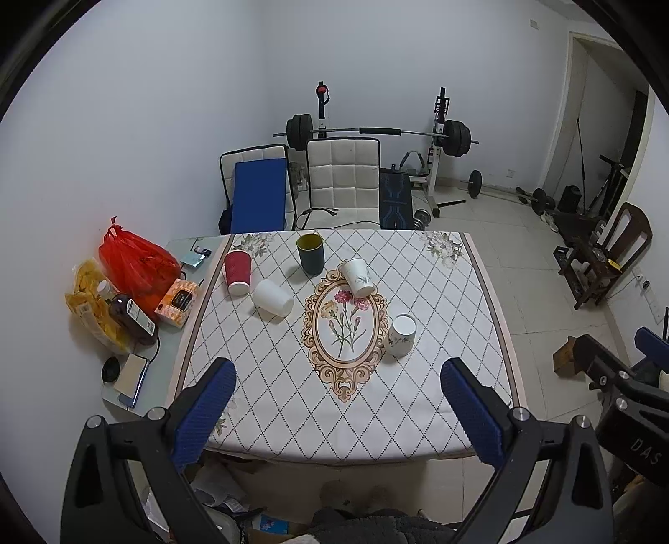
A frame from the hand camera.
Tell me the width of the plain white cup located at x=268, y=295 in the real world. -> 6.9 cm
Quick check: how far is the red cup located at x=238, y=261 from the plain white cup located at x=268, y=295? -> 17.1 cm
Camera-to-red cup located at x=238, y=261 range? -> 72.9 cm
Say the depth of the dark cup located at x=310, y=244. -> 74.2 cm
Give an estimate of the overall length of the plain white cup located at x=268, y=295. -> 11.3 cm
